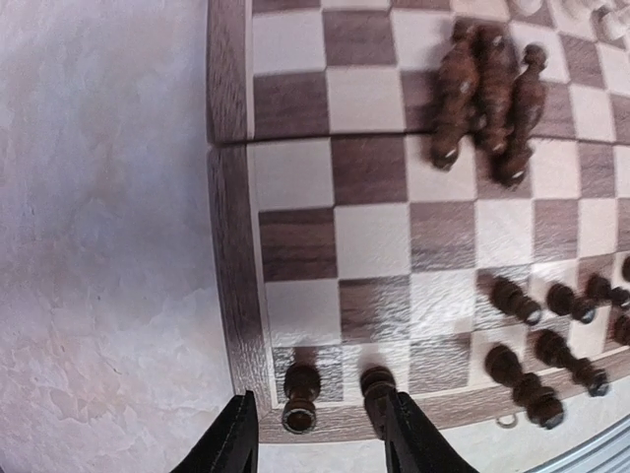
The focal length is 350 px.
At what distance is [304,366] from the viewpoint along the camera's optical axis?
148mm

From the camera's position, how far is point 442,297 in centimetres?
14.4

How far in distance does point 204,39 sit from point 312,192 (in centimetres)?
10.5

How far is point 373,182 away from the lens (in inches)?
5.45

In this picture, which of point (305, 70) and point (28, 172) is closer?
point (305, 70)

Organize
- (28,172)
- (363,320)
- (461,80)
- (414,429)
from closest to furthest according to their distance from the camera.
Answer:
(414,429) < (461,80) < (363,320) < (28,172)

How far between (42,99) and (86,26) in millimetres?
54

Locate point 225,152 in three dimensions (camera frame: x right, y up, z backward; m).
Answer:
(-0.037, 0.035, -0.138)

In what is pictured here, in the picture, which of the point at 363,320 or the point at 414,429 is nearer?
the point at 414,429

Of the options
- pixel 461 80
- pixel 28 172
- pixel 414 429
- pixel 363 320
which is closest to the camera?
pixel 414 429

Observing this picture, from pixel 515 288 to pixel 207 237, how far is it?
147 millimetres

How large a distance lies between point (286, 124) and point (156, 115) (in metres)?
0.078

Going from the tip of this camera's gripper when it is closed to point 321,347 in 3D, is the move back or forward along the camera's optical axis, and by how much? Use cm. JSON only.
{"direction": "forward", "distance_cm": 5.3}

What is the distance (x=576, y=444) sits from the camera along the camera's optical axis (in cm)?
18.1

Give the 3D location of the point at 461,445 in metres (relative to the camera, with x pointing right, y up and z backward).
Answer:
(0.092, -0.132, -0.180)

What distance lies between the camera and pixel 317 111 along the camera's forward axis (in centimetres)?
13.5

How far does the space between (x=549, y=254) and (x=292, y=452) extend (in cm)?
17.9

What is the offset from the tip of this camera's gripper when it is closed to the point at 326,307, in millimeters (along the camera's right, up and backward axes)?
(3, 21, -51)

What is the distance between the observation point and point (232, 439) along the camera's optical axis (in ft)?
0.238

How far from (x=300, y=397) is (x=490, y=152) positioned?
12.4cm

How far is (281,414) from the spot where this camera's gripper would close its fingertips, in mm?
70

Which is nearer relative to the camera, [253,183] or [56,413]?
[253,183]

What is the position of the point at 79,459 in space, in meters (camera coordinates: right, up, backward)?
(-0.188, -0.177, -0.191)

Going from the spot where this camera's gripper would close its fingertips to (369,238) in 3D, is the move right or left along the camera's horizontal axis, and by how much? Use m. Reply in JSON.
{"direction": "right", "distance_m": 0.021}

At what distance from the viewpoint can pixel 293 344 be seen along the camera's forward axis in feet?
0.483

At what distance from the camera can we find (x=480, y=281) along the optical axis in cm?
14.3

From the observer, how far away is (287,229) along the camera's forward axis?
0.141 m
